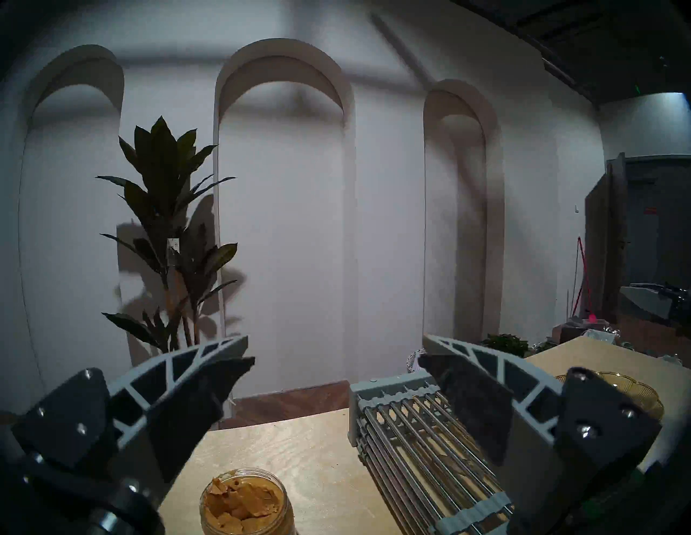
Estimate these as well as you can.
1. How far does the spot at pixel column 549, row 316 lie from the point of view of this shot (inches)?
Close to 90.2 in.
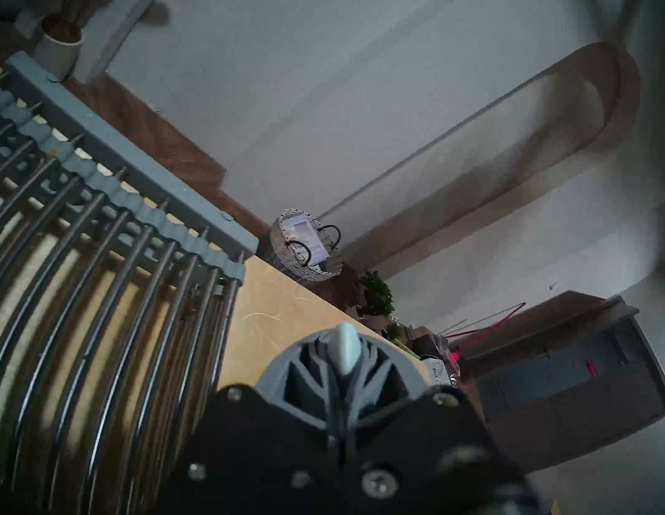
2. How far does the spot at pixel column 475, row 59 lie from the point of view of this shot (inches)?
Close to 45.6 in.
